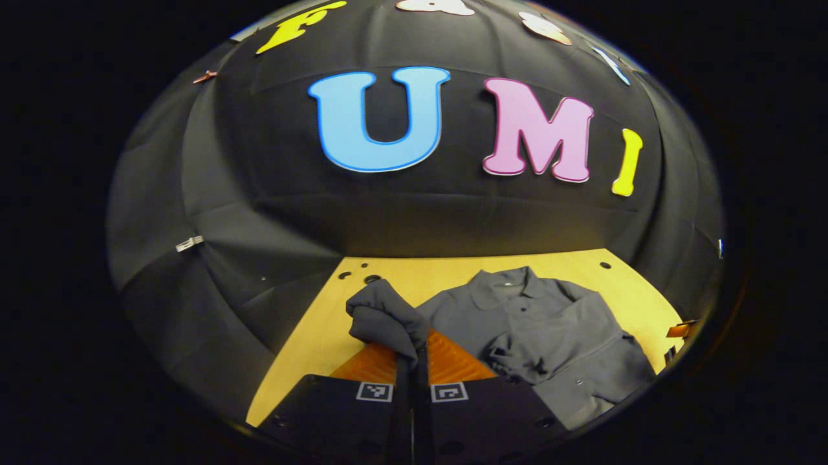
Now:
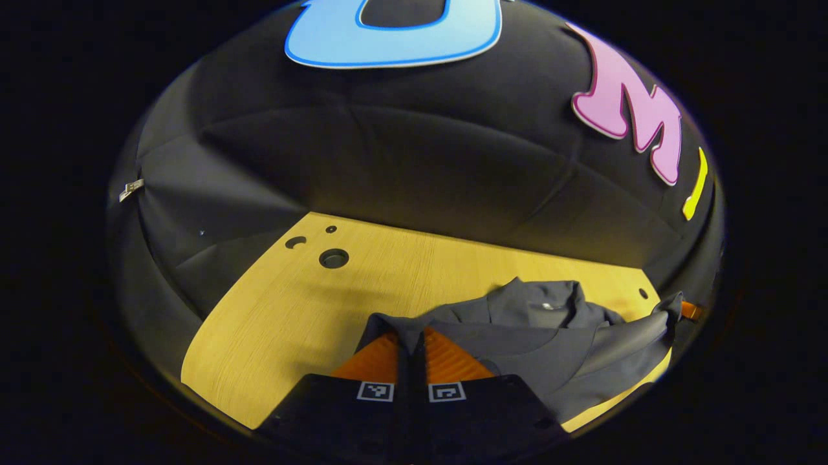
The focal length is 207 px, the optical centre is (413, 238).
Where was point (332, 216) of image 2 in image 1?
[361, 258]
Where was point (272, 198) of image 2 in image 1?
[316, 249]
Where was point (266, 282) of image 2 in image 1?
[336, 297]
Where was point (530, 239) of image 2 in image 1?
[489, 247]
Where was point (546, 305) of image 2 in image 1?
[507, 283]
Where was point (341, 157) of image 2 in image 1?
[369, 220]
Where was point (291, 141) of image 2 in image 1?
[336, 213]
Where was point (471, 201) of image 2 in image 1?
[445, 233]
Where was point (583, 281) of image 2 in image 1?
[538, 266]
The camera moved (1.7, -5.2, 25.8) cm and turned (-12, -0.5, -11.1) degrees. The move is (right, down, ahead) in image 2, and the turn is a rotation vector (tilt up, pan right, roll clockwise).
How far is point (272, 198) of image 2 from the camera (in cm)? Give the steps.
Same point in image 1: (316, 249)
Lens distortion: too large to triangulate
Estimated depth ≈ 37.7 cm
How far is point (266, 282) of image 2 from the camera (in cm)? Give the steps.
Same point in image 1: (336, 297)
Lens distortion: too large to triangulate
Estimated depth ≈ 26.3 cm
